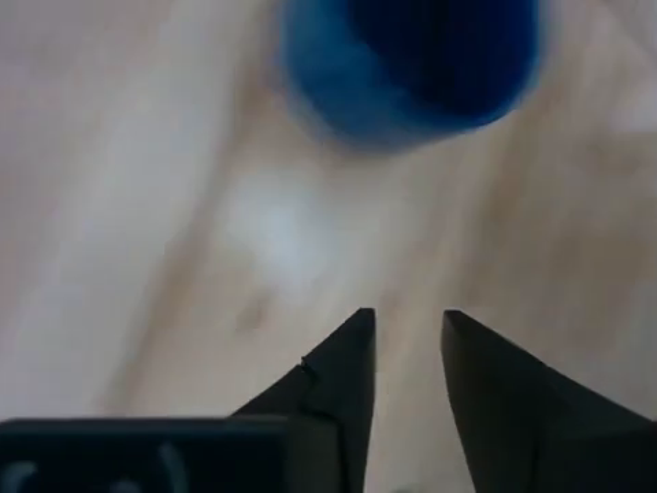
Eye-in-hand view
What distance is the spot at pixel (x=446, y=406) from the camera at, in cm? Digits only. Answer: 27.4
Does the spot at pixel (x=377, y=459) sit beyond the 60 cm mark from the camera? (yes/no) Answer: no
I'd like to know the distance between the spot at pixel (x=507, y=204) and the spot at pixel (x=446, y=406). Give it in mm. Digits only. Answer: 135
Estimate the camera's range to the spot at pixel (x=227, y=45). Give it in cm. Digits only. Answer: 22.2
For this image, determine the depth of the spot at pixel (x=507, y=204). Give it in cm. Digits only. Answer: 28.0
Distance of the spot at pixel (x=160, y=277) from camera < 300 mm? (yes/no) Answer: yes
